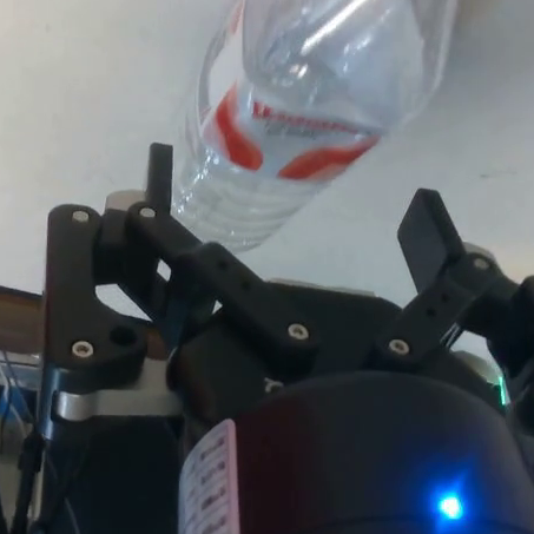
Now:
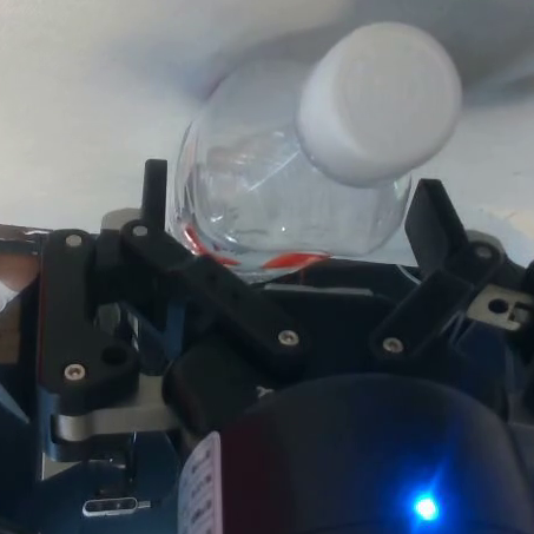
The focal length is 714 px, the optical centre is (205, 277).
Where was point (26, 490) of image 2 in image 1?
out of view
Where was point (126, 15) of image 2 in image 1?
out of view
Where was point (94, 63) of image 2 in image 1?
out of view
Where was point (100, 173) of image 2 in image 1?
[82, 159]
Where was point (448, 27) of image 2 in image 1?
out of view
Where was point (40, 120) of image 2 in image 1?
[55, 45]
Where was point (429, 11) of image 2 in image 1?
out of view
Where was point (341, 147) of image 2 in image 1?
out of view
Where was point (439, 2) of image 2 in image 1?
out of view
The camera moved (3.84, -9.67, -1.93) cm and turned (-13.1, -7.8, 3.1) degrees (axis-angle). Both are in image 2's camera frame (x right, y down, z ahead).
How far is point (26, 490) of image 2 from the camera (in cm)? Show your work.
Same point in image 1: out of view, so can't triangulate
Estimated depth ≈ 380.3 cm
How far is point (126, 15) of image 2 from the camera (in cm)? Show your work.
Same point in image 1: out of view, so can't triangulate
Estimated depth ≈ 19.0 cm
